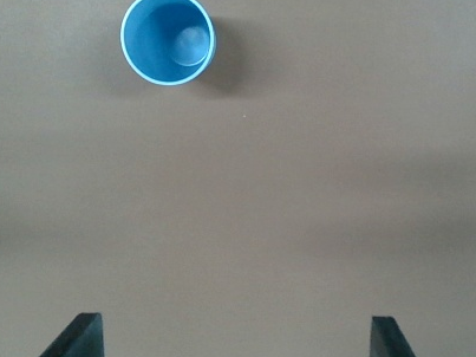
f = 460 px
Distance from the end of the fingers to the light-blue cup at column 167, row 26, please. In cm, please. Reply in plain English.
The distance separating the light-blue cup at column 167, row 26 from the fingertips is 37.0 cm.
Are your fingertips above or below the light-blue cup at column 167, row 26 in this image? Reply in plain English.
The fingertips appear below the light-blue cup at column 167, row 26 in the image.
